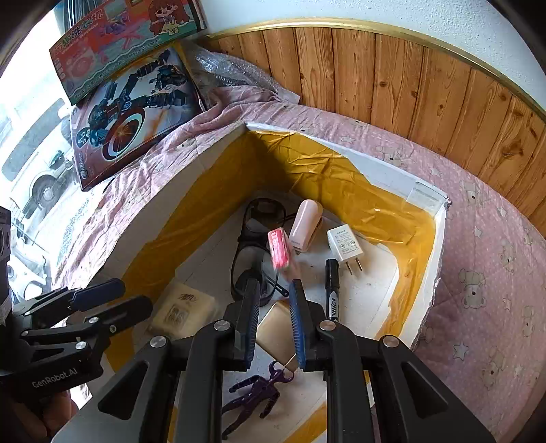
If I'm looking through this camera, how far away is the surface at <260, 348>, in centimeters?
20 centimeters
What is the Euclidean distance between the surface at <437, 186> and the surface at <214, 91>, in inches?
22 inches
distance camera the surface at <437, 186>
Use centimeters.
27 centimeters
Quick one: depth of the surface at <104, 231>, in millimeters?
339 millimeters
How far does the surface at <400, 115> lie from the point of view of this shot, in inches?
13 inches
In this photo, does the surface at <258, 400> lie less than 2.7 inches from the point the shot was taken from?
No
